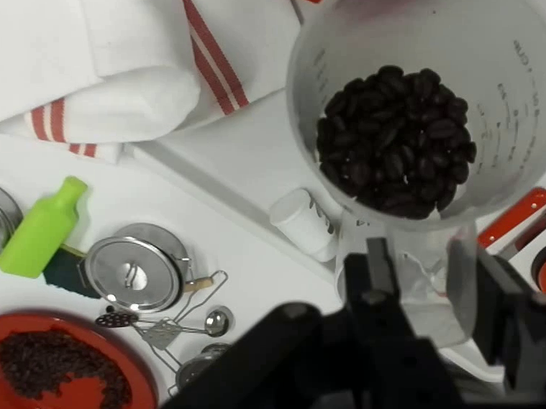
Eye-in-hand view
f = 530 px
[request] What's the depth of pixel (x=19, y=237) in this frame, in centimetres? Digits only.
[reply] 55.4
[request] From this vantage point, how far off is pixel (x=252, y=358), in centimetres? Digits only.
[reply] 10.4
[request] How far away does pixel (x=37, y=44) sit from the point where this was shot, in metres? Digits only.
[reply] 0.415
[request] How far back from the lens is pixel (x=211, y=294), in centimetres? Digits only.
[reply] 60.3
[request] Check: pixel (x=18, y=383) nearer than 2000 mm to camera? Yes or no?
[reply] Yes.
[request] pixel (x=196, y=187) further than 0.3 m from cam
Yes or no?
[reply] Yes.
